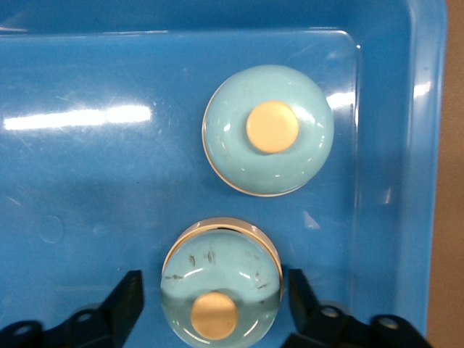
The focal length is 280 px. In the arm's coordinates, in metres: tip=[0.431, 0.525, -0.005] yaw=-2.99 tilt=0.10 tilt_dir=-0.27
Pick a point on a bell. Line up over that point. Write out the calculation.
Bell: pixel (221, 279)
Going straight down, the gripper lands at: (215, 277)
Offset right in the image: about 0.009 m
Offset up in the image: about 0.019 m
Image right, in the arm's axes = (cos(yaw), sin(yaw)) = (cos(-2.99), sin(-2.99)) = (-0.989, -0.151)
Image up, in the arm's axes = (-sin(yaw), cos(yaw)) = (0.151, -0.989)
Move = offset right * image right + offset up * image up = 0.009 * (-0.989, -0.151) + 0.019 * (0.151, -0.989) = (-0.006, -0.020) m
Goal = tip + move = (0.431, 0.525) + (-0.006, -0.020) = (0.425, 0.505) m
Length of the move = sqrt((-0.006)^2 + (-0.020)^2) = 0.021 m
Lined up to begin with (within 0.02 m)? 0.021 >= 0.02, so no
